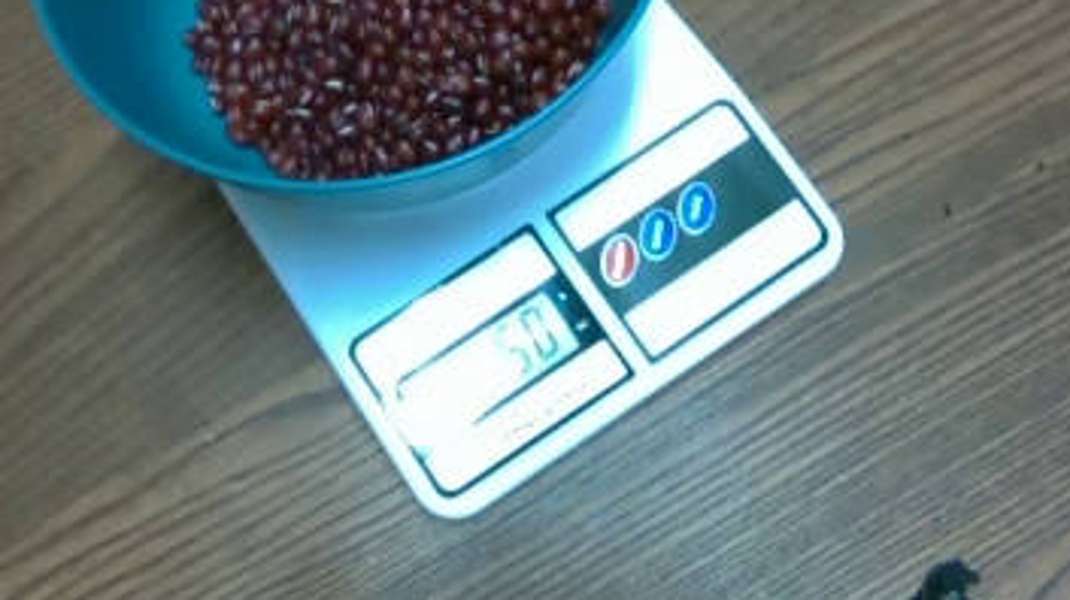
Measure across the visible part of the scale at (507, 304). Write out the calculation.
True size ≈ 15.3 cm
Edges: (330, 362), (747, 97)
Size in the image = √((747 − 330)² + (362 − 97)²) = 494 px
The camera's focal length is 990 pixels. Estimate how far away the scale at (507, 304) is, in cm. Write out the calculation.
Distance from the camera = focal length × true size / size in the image = 990 × 15.3 / 494 = 30.7 cm
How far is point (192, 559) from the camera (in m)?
0.308
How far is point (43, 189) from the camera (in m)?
0.348
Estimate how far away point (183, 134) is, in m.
0.279
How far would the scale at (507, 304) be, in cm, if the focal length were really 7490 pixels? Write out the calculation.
Distance from the camera = focal length × true size / size in the image = 7490 × 15.3 / 494 = 232.0 cm
